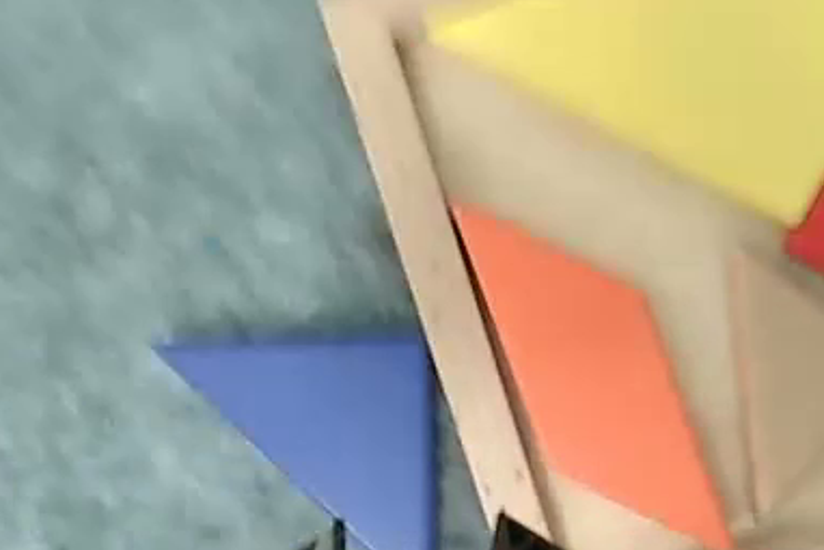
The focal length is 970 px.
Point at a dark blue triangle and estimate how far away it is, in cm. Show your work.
Pixel: (337, 441)
Edges: (290, 480), (423, 336)
Size in the image = sqrt((423 - 290)^2 + (480 - 336)^2) = 196 px
Physical size: about 3.6 cm
Depth = focal length * physical size / size in the image = 970 * 3.6 / 196 = 17.8 cm
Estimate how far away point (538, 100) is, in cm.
15.8
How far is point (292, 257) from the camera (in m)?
0.172
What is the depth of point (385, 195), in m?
0.162
